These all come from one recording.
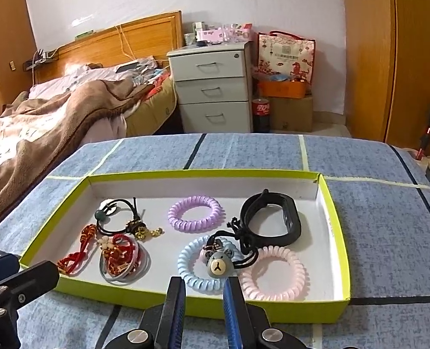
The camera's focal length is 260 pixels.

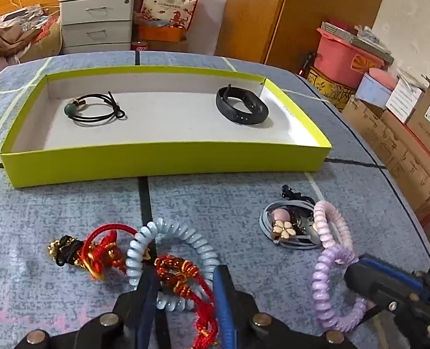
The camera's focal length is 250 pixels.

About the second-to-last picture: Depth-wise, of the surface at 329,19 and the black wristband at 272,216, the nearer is the black wristband at 272,216.
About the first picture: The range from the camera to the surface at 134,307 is 0.176m.
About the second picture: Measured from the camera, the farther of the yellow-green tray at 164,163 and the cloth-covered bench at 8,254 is the yellow-green tray.
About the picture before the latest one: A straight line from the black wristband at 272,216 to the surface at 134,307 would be 0.152m long.
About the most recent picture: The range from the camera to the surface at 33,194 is 0.141m.
